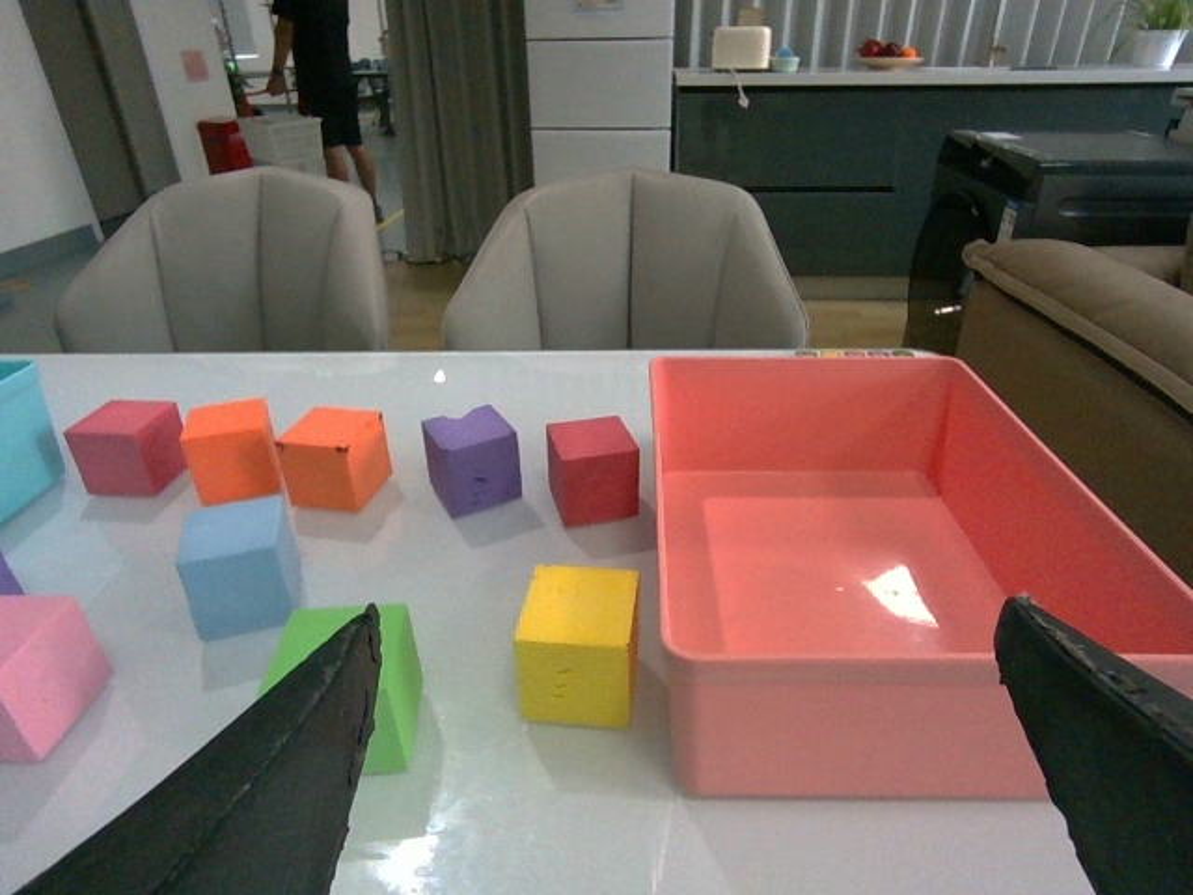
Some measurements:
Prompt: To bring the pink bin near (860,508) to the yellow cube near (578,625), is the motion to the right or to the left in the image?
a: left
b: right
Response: a: left

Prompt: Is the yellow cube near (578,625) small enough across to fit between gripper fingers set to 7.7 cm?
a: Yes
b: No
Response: a: Yes

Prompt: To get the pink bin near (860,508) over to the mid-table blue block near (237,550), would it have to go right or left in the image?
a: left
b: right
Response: a: left

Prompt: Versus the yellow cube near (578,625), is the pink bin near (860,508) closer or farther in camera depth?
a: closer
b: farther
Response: b: farther

